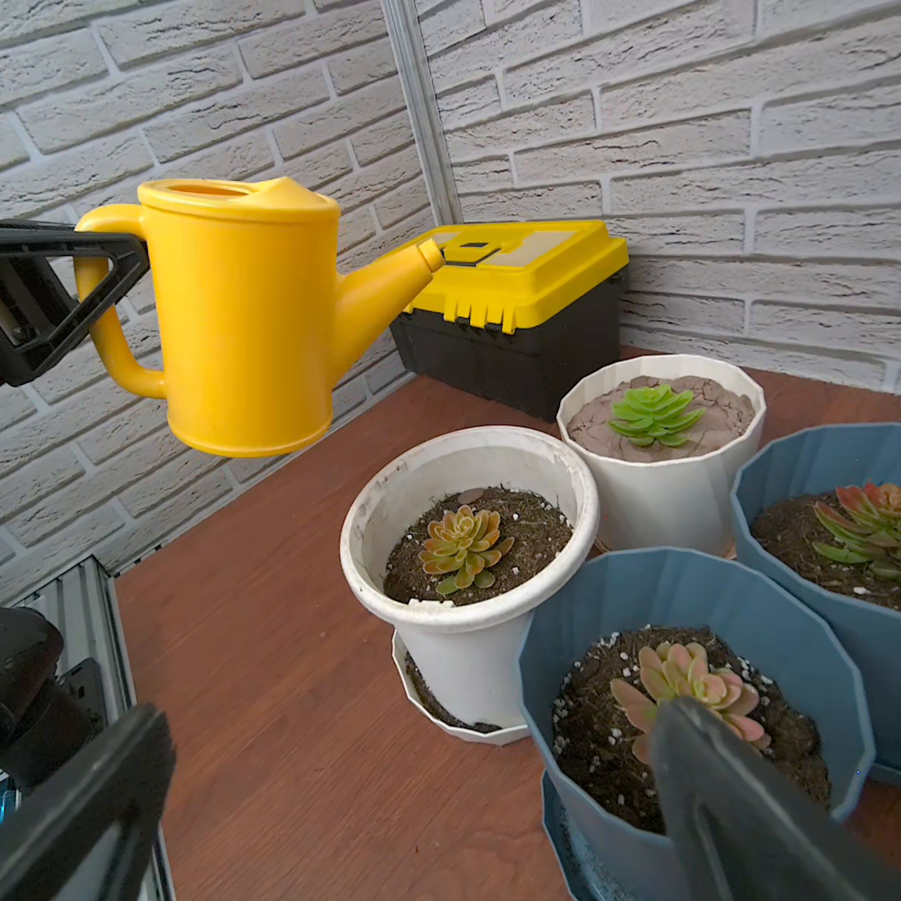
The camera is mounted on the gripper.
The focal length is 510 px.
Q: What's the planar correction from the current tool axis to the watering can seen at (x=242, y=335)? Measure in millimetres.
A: It's 83 mm to the left and 24 mm up.
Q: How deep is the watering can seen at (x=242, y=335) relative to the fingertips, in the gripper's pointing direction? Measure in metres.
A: 0.170 m or so.
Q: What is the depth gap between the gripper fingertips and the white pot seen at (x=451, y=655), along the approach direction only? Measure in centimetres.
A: Around 15.5 cm forward.
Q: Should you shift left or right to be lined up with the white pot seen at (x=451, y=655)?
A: Right for the white pot seen at (x=451, y=655).
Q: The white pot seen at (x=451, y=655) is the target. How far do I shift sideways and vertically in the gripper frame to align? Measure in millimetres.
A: To line the gripper up with the white pot seen at (x=451, y=655) in its own frame, it should move 20 mm to the right and 153 mm down.
